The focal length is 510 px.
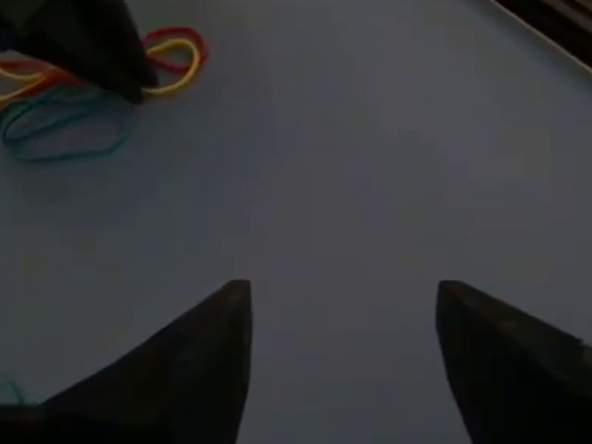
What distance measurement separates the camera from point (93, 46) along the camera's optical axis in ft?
0.852

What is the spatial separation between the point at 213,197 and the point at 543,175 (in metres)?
0.171

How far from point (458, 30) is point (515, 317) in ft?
0.854

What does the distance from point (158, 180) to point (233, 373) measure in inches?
7.95

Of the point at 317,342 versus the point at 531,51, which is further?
the point at 531,51

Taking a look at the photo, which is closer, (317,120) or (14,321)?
(14,321)

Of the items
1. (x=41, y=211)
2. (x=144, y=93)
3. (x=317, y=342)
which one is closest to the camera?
(x=317, y=342)

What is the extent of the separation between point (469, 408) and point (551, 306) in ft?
0.544

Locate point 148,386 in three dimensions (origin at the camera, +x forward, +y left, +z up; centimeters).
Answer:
(6.2, 1.8, -2.0)

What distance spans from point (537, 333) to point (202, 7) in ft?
0.998

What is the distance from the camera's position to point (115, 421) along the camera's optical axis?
0.152 feet

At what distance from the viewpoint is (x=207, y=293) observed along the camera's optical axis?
0.247 m

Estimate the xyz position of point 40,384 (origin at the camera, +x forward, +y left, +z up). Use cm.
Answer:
(23.3, 11.6, -7.4)

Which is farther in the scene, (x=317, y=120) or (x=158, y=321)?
(x=317, y=120)

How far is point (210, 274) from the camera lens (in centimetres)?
25.0

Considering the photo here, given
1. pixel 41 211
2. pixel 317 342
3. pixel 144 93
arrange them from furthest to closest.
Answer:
pixel 144 93, pixel 41 211, pixel 317 342

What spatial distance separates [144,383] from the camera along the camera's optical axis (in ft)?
0.205

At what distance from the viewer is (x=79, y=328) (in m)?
0.243

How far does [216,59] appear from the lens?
12.02 inches

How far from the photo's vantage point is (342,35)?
307mm

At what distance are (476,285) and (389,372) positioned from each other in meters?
0.058

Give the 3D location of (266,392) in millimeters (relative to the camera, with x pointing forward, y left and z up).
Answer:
(226, 13, -75)

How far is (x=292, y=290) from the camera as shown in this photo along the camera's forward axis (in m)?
0.245
